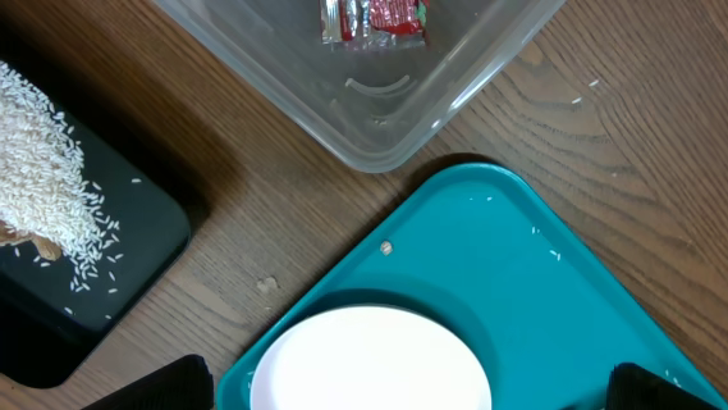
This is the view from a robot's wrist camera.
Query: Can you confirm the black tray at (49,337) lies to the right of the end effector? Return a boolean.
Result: false
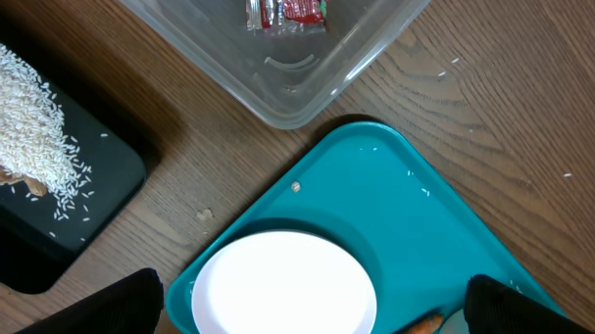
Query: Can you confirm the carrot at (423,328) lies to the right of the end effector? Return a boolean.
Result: true
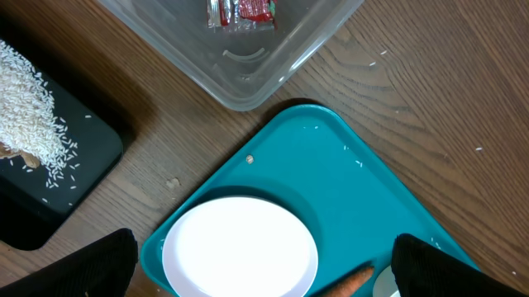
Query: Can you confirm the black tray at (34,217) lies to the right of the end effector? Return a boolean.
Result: false
